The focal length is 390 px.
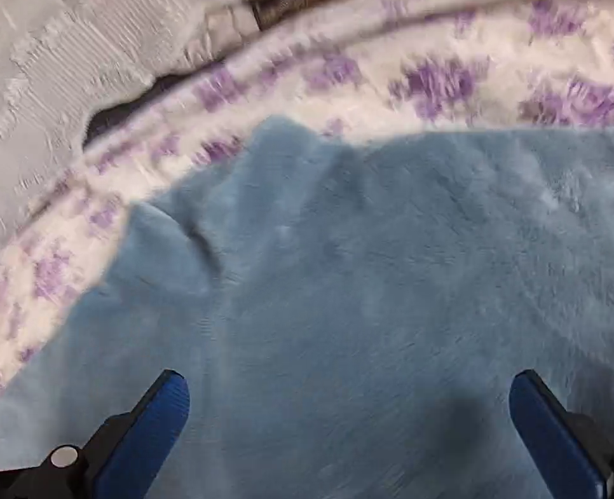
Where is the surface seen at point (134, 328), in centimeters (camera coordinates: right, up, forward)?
(-11.4, -5.0, 23.5)

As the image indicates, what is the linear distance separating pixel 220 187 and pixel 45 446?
0.229m

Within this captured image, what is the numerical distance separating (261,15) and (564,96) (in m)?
0.356

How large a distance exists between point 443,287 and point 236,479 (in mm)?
119

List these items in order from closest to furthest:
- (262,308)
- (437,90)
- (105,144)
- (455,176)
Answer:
(455,176) → (262,308) → (437,90) → (105,144)

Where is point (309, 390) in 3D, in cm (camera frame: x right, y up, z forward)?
(0.0, -5.7, 15.3)

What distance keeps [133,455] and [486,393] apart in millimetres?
110

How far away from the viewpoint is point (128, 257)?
0.843 feet

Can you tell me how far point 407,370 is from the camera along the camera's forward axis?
0.448 ft

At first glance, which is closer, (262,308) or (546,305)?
(546,305)

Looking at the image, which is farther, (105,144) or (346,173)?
(105,144)

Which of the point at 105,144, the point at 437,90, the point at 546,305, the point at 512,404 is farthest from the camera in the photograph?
the point at 105,144

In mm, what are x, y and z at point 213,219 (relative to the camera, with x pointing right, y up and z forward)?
(-54, 18, 223)

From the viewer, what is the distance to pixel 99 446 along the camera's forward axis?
0.071 meters

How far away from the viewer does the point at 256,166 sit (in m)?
0.227

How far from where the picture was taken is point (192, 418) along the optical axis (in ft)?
0.572

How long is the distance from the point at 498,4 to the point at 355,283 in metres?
0.222

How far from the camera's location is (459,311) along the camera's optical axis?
139 mm

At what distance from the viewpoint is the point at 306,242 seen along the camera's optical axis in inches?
7.85

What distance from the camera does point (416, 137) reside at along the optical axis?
19.2 centimetres

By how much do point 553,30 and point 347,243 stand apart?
0.652 ft

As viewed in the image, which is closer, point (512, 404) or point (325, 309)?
point (512, 404)

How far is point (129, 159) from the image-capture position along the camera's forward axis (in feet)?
1.176
